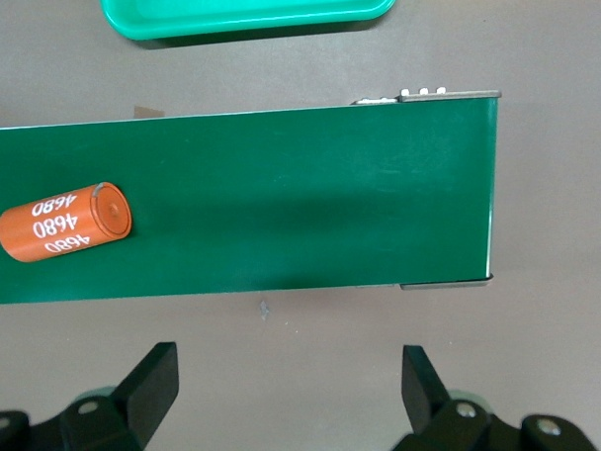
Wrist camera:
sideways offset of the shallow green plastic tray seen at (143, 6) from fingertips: 5.7 inches to the left
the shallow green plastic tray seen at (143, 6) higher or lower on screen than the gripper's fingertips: higher
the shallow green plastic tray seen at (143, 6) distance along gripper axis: 8.2 inches
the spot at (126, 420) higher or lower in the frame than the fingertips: lower
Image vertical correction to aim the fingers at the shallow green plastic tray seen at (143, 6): up
